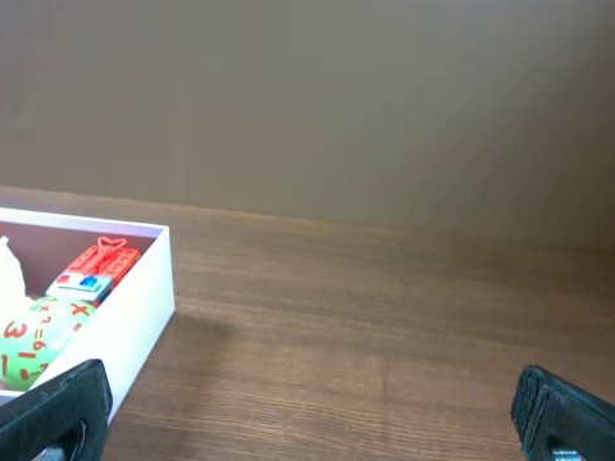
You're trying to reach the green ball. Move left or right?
Easy: left.

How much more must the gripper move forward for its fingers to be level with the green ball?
4.8 inches forward.

